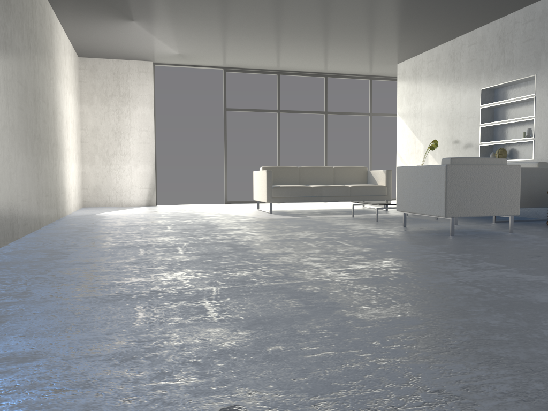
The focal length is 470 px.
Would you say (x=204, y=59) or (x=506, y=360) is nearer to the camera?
(x=506, y=360)

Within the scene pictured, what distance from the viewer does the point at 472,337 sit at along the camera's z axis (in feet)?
4.80

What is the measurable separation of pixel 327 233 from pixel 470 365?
296 cm

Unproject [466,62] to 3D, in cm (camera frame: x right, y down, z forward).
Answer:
(271, -201, 667)

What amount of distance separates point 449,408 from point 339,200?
18.8 feet

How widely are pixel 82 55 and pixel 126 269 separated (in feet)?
20.8

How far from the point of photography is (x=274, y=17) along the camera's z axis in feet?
19.6

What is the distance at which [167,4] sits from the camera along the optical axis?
548cm

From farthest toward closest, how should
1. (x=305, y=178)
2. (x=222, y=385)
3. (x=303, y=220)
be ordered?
(x=305, y=178) > (x=303, y=220) > (x=222, y=385)

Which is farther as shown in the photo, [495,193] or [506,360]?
[495,193]

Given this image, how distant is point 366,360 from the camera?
1285mm

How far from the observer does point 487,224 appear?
4.88 metres

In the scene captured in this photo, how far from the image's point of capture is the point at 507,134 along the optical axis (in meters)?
6.24

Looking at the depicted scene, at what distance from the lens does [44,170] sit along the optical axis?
495 cm

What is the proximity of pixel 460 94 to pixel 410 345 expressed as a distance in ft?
20.4

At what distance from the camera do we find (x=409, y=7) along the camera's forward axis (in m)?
5.64

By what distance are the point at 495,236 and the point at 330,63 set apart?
17.4 ft

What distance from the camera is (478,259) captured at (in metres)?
2.84

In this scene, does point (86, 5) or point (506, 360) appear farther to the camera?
point (86, 5)

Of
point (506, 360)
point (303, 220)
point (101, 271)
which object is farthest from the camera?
point (303, 220)

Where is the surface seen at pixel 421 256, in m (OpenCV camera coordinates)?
(0.92, 0.32, 2.97)

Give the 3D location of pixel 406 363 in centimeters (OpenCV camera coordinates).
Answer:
(35, 42, 127)

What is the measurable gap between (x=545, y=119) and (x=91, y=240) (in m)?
4.98
